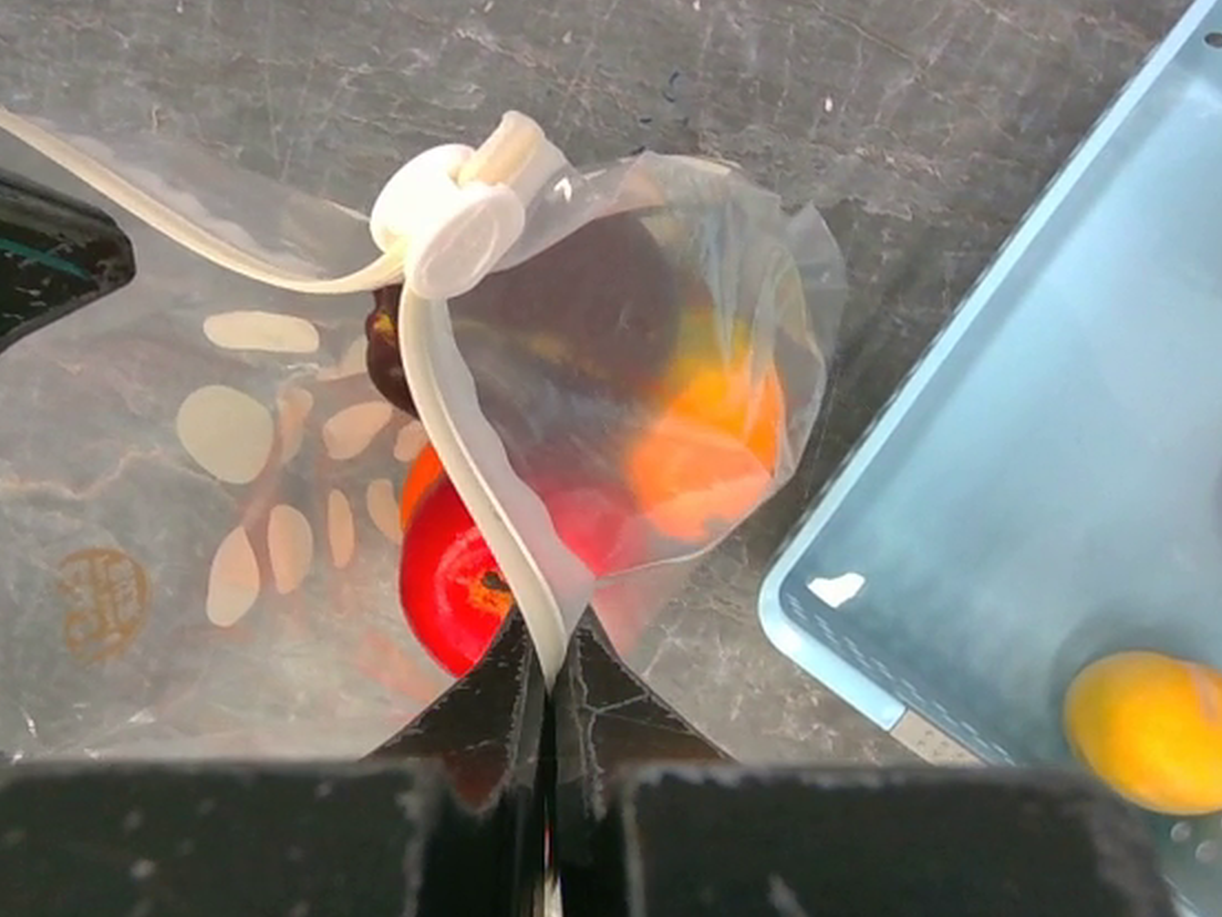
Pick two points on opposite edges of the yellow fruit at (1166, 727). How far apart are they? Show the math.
True size: about 5.7 cm
Edges: (1145, 808), (1184, 660)
Apparent size = sqrt((1184 - 1145)^2 + (808 - 660)^2) = 153 px
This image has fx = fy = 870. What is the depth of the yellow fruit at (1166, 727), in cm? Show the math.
Distance from the camera = focal length * true size / apparent size = 870 * 5.7 / 153 = 32.4 cm
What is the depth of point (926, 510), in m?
0.368
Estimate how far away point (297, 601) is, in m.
0.410
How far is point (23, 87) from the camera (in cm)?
42.1
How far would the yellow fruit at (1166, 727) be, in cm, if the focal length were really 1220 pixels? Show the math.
Distance from the camera = focal length * true size / apparent size = 1220 * 5.7 / 153 = 45.5 cm
